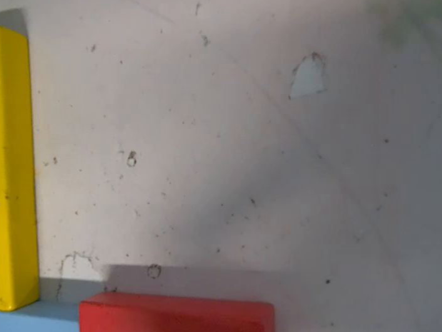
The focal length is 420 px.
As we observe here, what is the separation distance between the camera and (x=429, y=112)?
115mm

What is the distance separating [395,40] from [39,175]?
0.391ft

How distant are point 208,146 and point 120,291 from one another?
5.5 centimetres

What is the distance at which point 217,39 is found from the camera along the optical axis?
0.130 meters

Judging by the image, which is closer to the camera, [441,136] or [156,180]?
[441,136]

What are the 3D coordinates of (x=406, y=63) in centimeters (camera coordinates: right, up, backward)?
(4.7, 2.4, -11.6)

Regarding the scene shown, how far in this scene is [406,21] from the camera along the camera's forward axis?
0.383 ft

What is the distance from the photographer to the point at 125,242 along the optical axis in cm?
13.8

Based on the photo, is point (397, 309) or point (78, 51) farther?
point (78, 51)

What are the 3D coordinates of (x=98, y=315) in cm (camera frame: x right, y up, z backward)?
(-3.8, -4.3, -12.4)

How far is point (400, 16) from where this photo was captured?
11.7cm

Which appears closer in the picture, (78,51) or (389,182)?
(389,182)

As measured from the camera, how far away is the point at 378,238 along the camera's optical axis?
11.8 cm

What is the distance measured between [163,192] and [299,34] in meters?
0.059

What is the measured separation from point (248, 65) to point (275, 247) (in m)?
0.050

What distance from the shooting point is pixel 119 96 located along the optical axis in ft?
0.456

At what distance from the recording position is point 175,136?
0.134m
